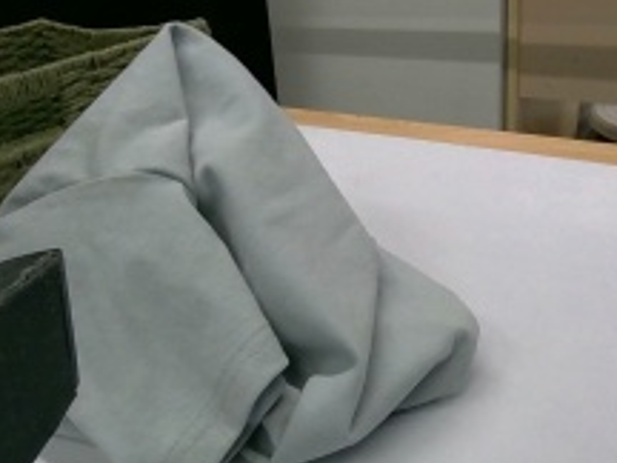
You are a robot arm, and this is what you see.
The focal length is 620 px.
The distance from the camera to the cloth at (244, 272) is 9.7 inches.
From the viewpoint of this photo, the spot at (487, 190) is 17.1 inches away.
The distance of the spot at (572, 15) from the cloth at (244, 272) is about 55.1 inches.
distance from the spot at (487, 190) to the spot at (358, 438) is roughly 9.9 inches
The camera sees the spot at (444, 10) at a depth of 60.3 inches.
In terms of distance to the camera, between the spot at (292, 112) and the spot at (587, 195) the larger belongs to the spot at (292, 112).
